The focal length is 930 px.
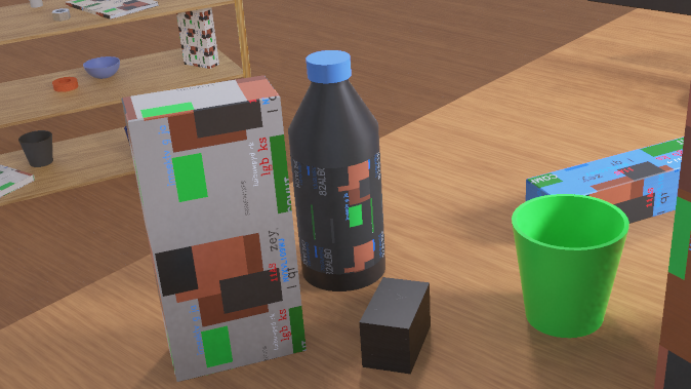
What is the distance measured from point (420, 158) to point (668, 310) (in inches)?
15.40

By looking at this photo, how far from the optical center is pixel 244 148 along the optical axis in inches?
21.47

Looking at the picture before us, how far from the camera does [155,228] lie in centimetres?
55.0

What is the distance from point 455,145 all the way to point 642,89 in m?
0.244

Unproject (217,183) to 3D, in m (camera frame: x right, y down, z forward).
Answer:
(-0.075, -0.007, 0.550)

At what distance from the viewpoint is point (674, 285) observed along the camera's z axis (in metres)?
0.505

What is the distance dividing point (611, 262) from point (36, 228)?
6.327 feet

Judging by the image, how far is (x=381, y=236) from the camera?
2.250 ft

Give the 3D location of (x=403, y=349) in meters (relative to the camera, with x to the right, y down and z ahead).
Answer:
(0.037, 0.098, 0.585)

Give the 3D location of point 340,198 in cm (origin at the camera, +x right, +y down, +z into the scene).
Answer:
(-0.3, 0.3, 64.8)

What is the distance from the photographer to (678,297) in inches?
19.88

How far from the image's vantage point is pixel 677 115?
928mm

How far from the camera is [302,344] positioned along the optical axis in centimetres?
61.8

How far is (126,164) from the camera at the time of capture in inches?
100.71

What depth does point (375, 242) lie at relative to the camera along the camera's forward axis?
67.8 cm
